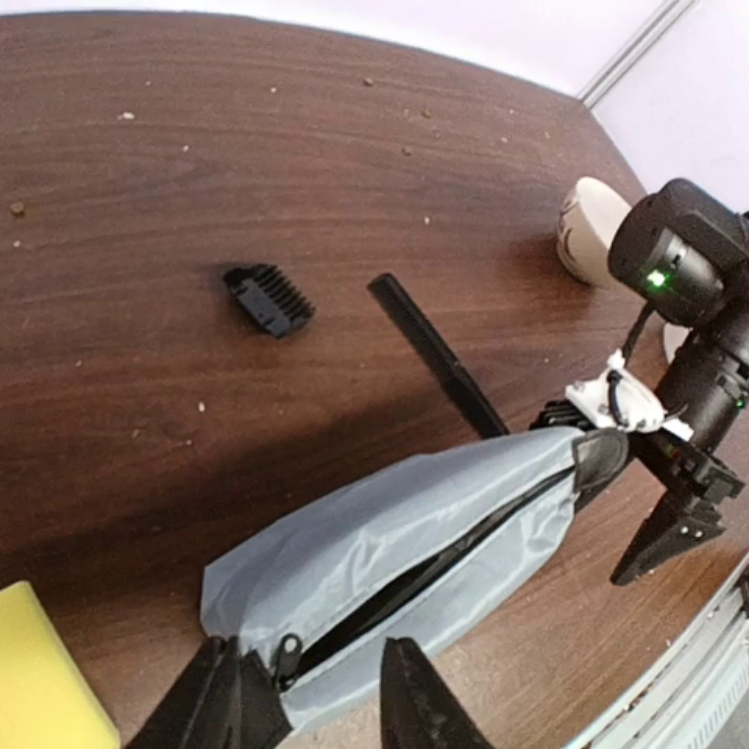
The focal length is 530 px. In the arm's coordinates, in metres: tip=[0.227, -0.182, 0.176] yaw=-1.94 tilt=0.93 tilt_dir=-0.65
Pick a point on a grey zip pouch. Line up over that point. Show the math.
Grey zip pouch: at (417, 537)
Where the gripper would land: (240, 649)
Offset right in the image ≈ 0.065 m
Offset up in the image ≈ 0.039 m
Image right, in the arm's axes = (cos(yaw), sin(yaw)) = (cos(-1.94), sin(-1.94)) = (-0.361, -0.933)
Image up, in the arm's axes = (-sin(yaw), cos(yaw)) = (0.933, -0.361)
Move = offset right · image right + offset up · image up = 0.065 · (-0.361, -0.933) + 0.039 · (0.933, -0.361) = (0.013, -0.075) m
Goal = tip + move = (0.227, -0.182) + (0.013, -0.075) = (0.240, -0.257) m
Distance to move = √(0.013² + (-0.075)²) = 0.076 m
Already lined up (within 0.02 m)? 0.076 ≥ 0.02, so no
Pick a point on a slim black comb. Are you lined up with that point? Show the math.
Slim black comb: at (436, 354)
Where the gripper would land: (240, 649)
Offset right in the image ≈ 0.152 m
Offset up in the image ≈ 0.186 m
Image right, in the arm's axes = (cos(yaw), sin(yaw)) = (cos(-1.94), sin(-1.94)) = (-0.361, -0.933)
Image up, in the arm's axes = (-sin(yaw), cos(yaw)) = (0.933, -0.361)
Move = offset right · image right + offset up · image up = 0.152 · (-0.361, -0.933) + 0.186 · (0.933, -0.361) = (0.119, -0.209) m
Goal = tip + move = (0.227, -0.182) + (0.119, -0.209) = (0.346, -0.391) m
Distance to move = √(0.119² + (-0.209)²) = 0.241 m
Lined up (within 0.02 m)? 0.241 ≥ 0.02, so no
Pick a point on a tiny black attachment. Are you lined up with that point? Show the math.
Tiny black attachment: at (267, 298)
Where the gripper would land: (240, 649)
Offset right in the image ≈ 0.028 m
Offset up in the image ≈ 0.193 m
Image right, in the arm's axes = (cos(yaw), sin(yaw)) = (cos(-1.94), sin(-1.94)) = (-0.361, -0.933)
Image up, in the arm's axes = (-sin(yaw), cos(yaw)) = (0.933, -0.361)
Move = offset right · image right + offset up · image up = 0.028 · (-0.361, -0.933) + 0.193 · (0.933, -0.361) = (0.170, -0.096) m
Goal = tip + move = (0.227, -0.182) + (0.170, -0.096) = (0.397, -0.278) m
Distance to move = √(0.170² + (-0.096)²) = 0.195 m
Lined up (within 0.02 m)? 0.195 ≥ 0.02, so no
